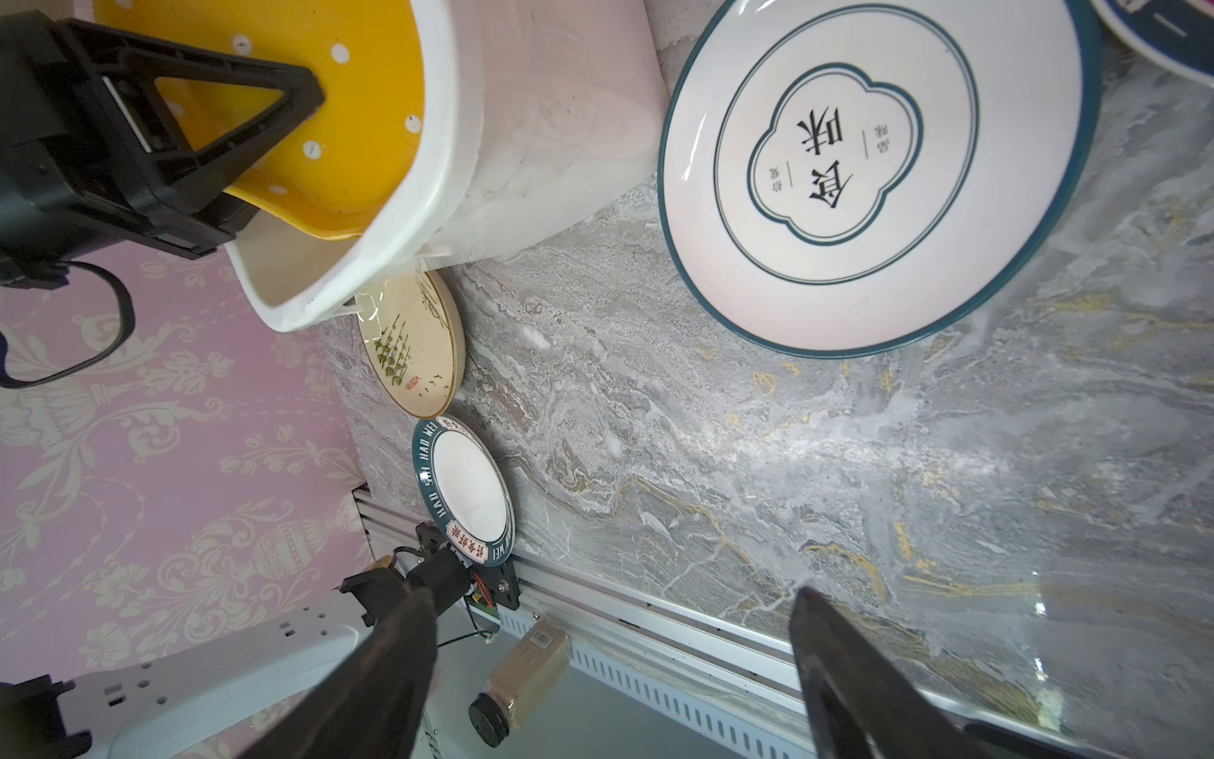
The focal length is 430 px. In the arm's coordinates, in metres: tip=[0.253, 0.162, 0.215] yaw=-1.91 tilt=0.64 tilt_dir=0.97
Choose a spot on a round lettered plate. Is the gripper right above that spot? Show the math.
Round lettered plate: at (879, 138)
Going straight down, the gripper lands at: (807, 367)
Offset right in the image ≈ 0.019 m
Offset up in the image ≈ 0.112 m
Image right, in the arm's axes = (cos(yaw), sin(yaw)) = (cos(-1.91), sin(-1.91)) = (-0.333, -0.943)
Image up, in the arm's axes = (-sin(yaw), cos(yaw)) = (0.943, -0.333)
Move = offset right * image right + offset up * image up = 0.019 * (-0.333, -0.943) + 0.112 * (0.943, -0.333) = (0.099, -0.055) m
New position = tip + move = (0.253, 0.162) + (0.099, -0.055) = (0.352, 0.107) m
Distance to move = sqrt(0.099^2 + (-0.055)^2) = 0.113 m
Lined up (within 0.02 m)? 0.113 >= 0.02, so no
